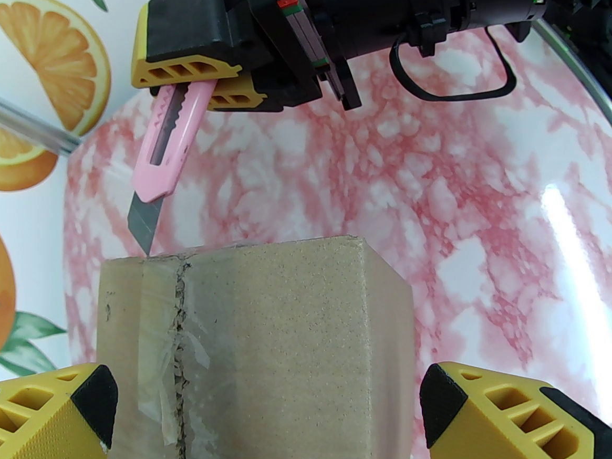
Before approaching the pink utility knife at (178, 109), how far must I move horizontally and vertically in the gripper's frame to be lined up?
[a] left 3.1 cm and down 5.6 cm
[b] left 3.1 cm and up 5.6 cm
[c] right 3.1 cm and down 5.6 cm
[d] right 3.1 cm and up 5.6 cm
[b] left 3.1 cm and up 5.6 cm
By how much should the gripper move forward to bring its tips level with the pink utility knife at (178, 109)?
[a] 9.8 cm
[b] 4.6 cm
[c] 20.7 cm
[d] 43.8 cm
[a] 9.8 cm
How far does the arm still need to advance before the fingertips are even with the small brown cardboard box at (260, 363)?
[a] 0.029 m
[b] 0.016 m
[b] 0.016 m
